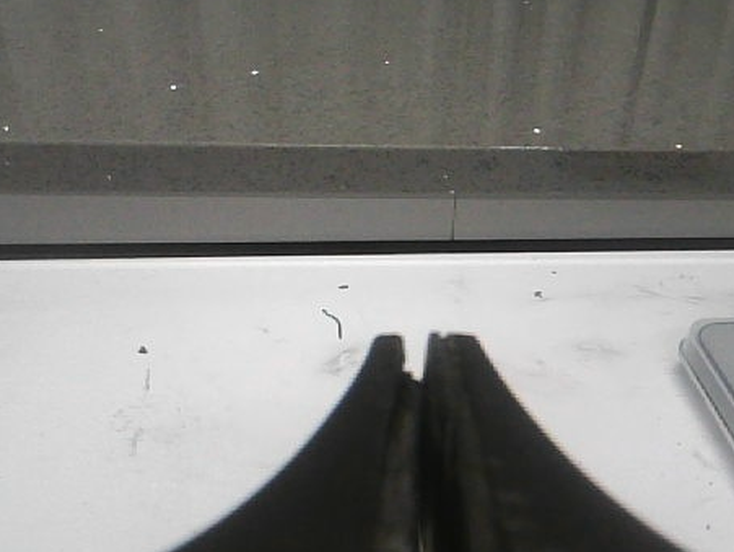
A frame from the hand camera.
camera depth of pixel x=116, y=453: 0.462 meters
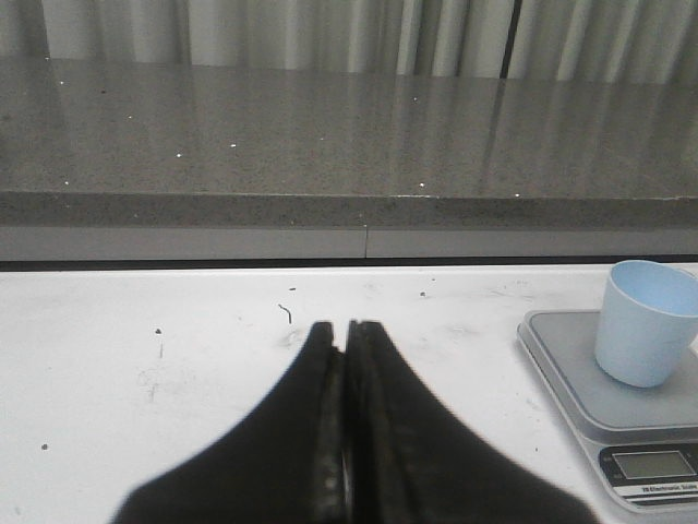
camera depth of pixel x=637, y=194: 0.645 meters
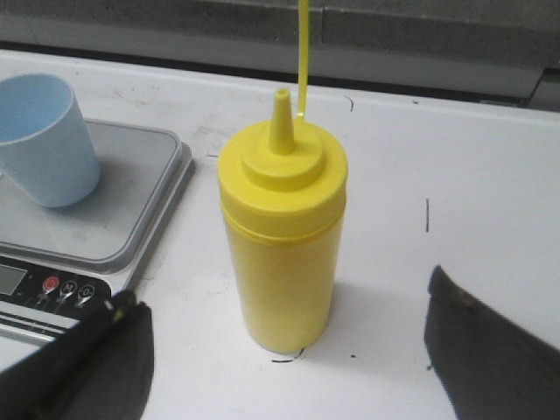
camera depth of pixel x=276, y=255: 0.202 meters
